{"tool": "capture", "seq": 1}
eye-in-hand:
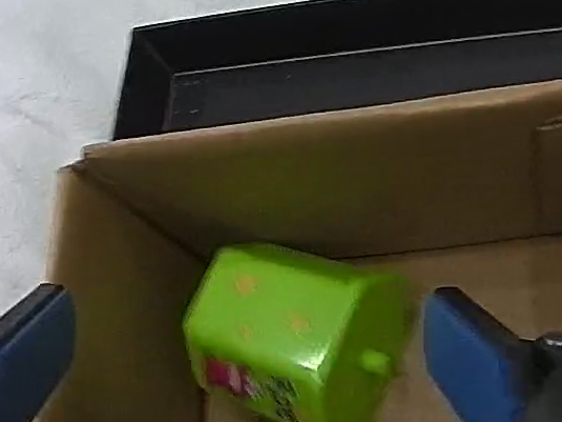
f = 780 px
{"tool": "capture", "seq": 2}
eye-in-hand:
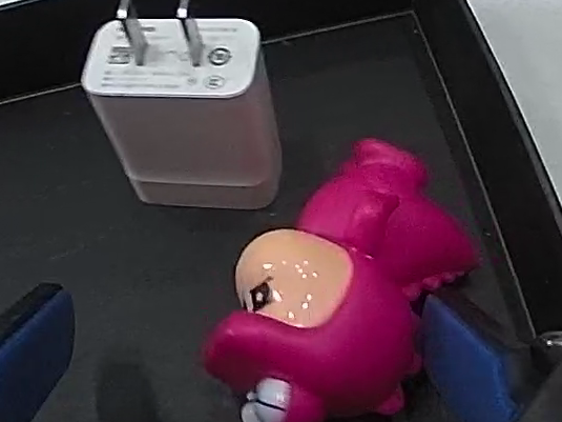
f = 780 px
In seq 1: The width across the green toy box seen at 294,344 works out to 2.4in.
